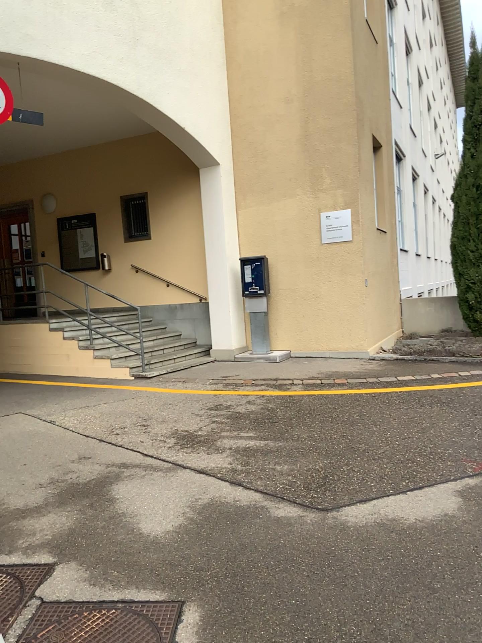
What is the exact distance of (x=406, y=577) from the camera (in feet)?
8.54

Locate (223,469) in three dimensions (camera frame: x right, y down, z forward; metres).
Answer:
(-0.13, 1.19, 4.10)

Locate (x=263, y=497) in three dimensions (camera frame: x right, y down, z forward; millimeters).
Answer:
(160, 1236, 3611)

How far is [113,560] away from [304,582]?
40.9 inches

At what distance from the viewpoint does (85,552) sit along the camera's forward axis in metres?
2.98

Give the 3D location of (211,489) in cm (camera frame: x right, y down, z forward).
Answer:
(-20, 123, 375)

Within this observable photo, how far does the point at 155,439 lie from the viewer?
15.9ft

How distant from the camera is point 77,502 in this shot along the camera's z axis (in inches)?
143

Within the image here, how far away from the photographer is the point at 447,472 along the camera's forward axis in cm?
384

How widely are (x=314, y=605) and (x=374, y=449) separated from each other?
2.05 metres

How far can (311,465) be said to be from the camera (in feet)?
13.5

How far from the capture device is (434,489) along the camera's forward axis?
3.60 metres

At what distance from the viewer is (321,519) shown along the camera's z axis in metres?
3.25

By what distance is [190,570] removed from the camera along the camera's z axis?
2750mm
